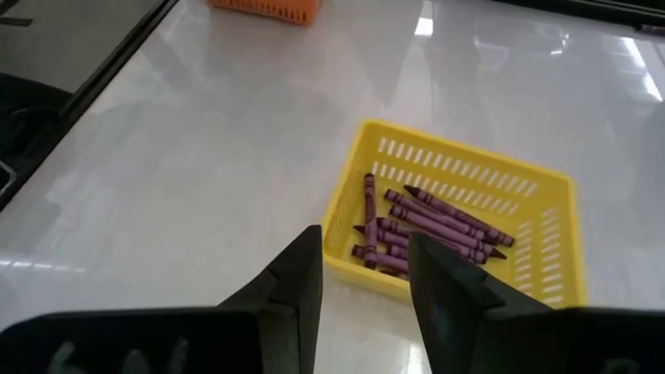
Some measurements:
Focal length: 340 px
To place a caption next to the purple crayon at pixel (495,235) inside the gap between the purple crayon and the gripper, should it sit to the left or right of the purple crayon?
left

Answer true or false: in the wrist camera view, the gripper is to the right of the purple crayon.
false

